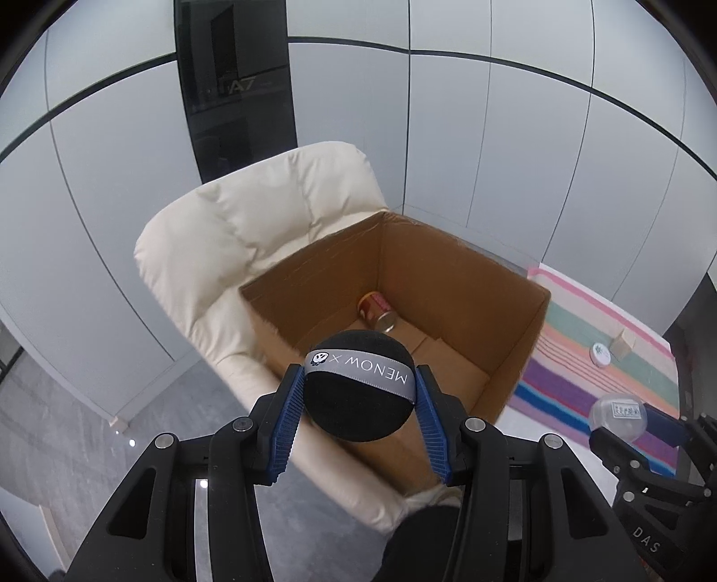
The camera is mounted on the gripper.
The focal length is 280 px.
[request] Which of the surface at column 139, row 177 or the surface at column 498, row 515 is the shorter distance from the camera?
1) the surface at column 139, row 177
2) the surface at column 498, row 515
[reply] 2
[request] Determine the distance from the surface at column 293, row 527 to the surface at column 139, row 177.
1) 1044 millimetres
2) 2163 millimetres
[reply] 1
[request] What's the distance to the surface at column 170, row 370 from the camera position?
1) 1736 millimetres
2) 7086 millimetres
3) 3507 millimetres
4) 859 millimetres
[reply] 4
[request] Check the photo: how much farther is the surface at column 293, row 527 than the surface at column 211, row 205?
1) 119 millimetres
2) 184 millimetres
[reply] 2
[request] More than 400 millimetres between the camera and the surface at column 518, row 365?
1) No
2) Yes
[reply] 1
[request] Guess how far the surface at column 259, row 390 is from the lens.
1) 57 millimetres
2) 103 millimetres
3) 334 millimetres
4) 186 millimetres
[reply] 3
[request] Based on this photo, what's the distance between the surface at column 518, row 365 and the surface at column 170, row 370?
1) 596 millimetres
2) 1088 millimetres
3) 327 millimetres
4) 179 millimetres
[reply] 2
